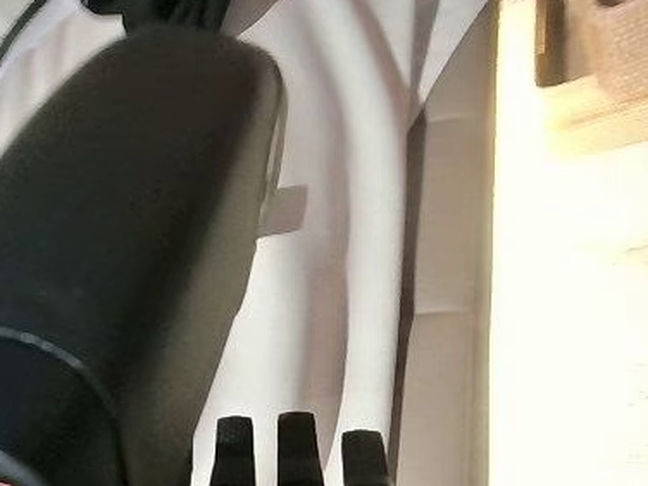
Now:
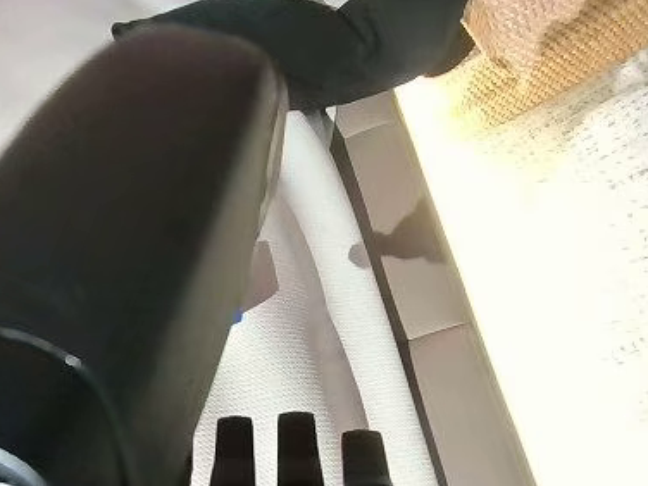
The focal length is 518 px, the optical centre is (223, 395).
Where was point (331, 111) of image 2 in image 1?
[424, 91]
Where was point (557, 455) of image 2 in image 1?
[540, 472]
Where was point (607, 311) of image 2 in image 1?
[638, 352]
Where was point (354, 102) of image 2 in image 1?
[445, 90]
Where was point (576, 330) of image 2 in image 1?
[602, 362]
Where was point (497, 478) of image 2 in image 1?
[438, 442]
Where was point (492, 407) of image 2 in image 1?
[459, 384]
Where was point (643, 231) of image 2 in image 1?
out of view
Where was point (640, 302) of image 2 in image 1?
out of view
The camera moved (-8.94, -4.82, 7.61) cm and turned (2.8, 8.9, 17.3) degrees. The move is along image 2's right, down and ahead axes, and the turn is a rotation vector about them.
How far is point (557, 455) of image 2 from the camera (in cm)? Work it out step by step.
Same point in image 1: (540, 472)
Lens distortion: small
With the camera's turn undone = (540, 472) rotated by (-2.8, -8.9, -17.3) degrees = (451, 411)
Parallax in x = 451 − 557 = -106 px
Pixels from centre = 451 − 223 = 228 px
Depth = (focal length × move right − pixels from centre × move ahead) / parallax = (518 × (-8.94) − 228 × 7.61) / (-106) = (-4630.92 − 1735.08) / (-106) = -6366 / (-106) = 60.1 cm
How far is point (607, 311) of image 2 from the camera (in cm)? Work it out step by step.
Same point in image 1: (638, 352)
Lens distortion: small
With the camera's turn undone = (638, 352) rotated by (-2.8, -8.9, -17.3) degrees = (495, 283)
Parallax in x = 495 − 607 = -112 px
Pixels from centre = 495 − 223 = 272 px
Depth = (focal length × move right − pixels from centre × move ahead) / parallax = (518 × (-8.94) − 272 × 7.61) / (-112) = (-4630.92 − 2069.92) / (-112) = -6700.84 / (-112) = 59.8 cm
